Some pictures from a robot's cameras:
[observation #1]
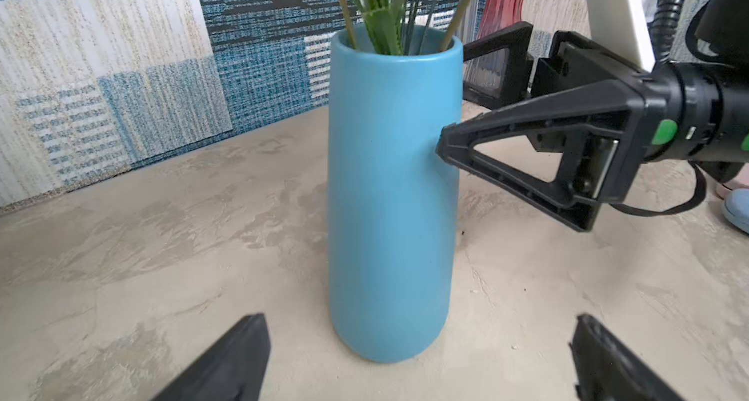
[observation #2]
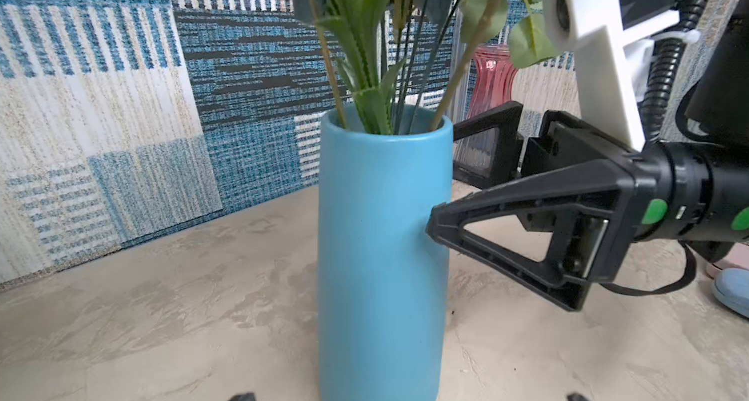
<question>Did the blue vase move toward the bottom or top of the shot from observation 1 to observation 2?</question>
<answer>bottom</answer>
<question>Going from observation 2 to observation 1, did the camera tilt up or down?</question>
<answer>down</answer>
